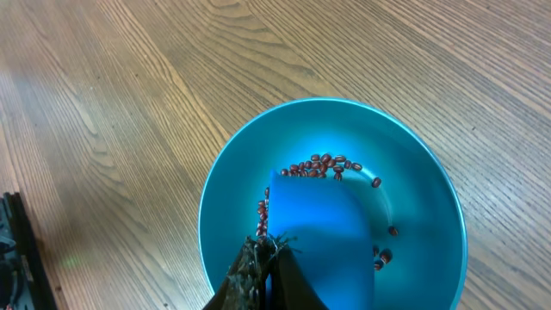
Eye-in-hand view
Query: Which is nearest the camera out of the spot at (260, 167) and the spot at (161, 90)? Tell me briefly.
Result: The spot at (260, 167) is the nearer one.
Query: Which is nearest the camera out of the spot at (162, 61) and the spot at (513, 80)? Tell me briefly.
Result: The spot at (513, 80) is the nearer one.
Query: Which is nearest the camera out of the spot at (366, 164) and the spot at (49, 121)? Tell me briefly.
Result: The spot at (366, 164) is the nearer one.
